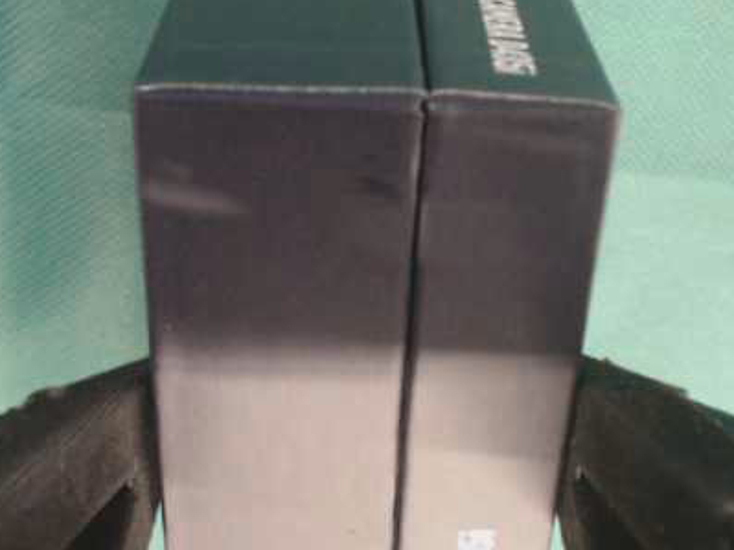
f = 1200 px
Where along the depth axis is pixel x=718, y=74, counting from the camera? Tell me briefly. Pixel x=718, y=74 lies at roughly 24.2 centimeters from the camera.
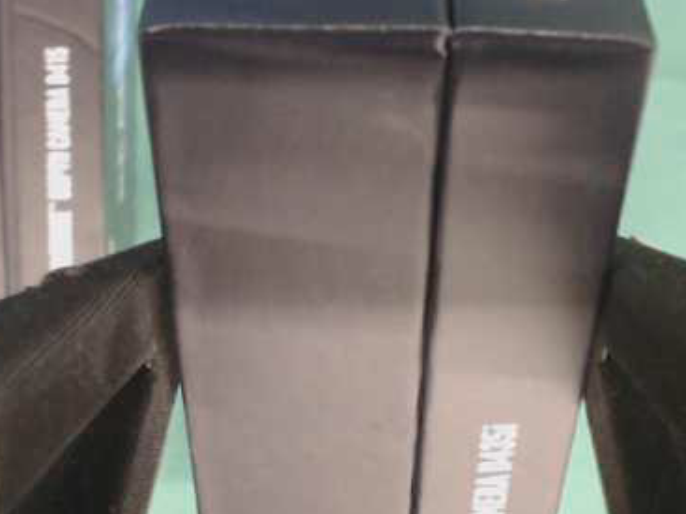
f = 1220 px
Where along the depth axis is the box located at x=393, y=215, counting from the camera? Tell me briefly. The box located at x=393, y=215 lies at roughly 11.8 centimeters from the camera.
